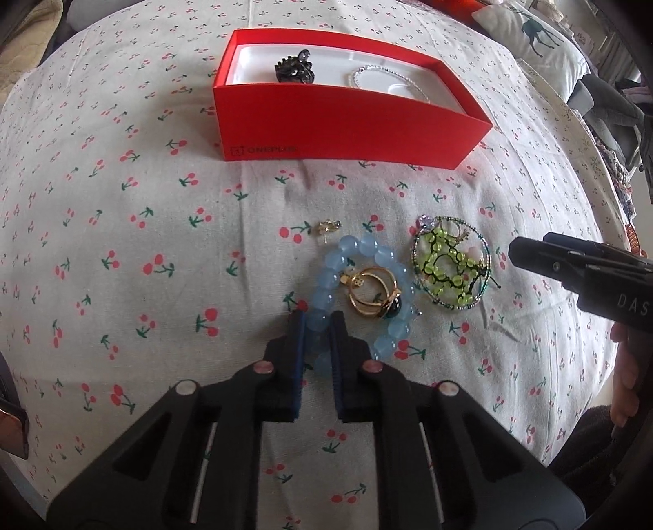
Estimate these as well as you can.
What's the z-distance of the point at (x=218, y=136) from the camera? 15 centimetres
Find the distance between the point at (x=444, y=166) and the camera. 17 centimetres
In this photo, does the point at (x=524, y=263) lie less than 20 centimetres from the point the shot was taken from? yep
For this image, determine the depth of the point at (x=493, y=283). 14 centimetres
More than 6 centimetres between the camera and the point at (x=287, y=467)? yep
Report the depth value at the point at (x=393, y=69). 16 centimetres
